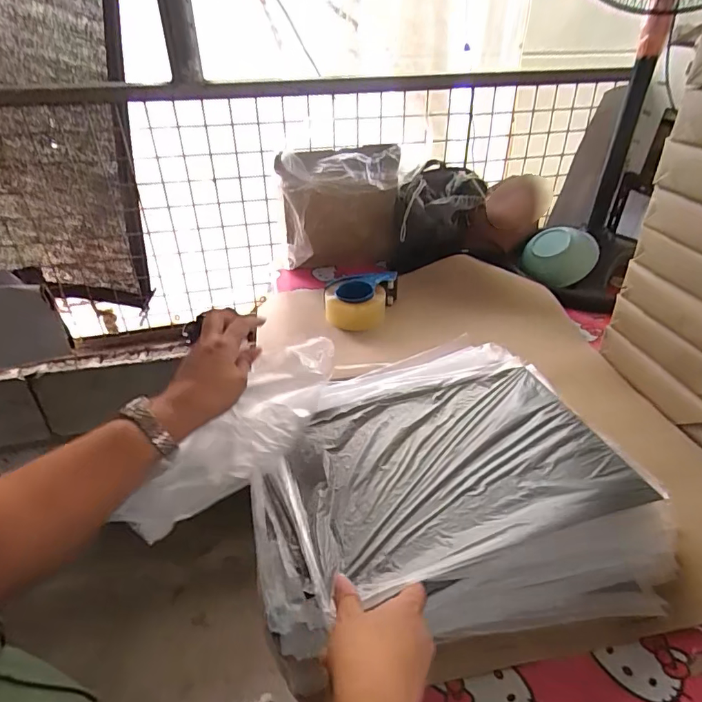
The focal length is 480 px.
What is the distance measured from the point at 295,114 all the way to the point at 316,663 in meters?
1.003

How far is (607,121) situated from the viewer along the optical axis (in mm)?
1148

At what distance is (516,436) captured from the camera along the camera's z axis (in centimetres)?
59.0

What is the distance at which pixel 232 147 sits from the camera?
1.016 metres

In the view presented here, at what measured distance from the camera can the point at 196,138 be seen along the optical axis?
98.5 centimetres

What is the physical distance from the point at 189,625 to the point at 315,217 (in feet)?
3.309

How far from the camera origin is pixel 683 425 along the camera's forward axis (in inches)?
27.51

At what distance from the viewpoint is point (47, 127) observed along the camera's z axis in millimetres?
1000

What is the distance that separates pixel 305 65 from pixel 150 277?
884 millimetres

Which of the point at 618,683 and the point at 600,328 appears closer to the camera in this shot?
the point at 618,683

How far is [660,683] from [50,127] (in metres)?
1.330

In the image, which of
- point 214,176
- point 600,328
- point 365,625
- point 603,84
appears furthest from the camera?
point 603,84

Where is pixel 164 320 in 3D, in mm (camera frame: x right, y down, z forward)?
(-472, -78, 1205)

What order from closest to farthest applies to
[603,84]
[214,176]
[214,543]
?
[214,176] < [603,84] < [214,543]

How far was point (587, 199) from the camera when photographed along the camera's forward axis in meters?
1.273

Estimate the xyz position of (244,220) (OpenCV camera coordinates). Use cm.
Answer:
(-25.1, -30.8, 112.1)

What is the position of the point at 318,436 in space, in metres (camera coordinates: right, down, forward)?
(-0.040, 0.105, 0.587)

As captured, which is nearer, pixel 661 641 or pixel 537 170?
pixel 661 641

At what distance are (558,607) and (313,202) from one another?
872mm

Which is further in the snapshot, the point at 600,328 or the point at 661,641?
the point at 600,328

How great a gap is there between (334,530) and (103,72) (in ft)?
3.675

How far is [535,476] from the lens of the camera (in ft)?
1.751

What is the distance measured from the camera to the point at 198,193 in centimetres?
105.0
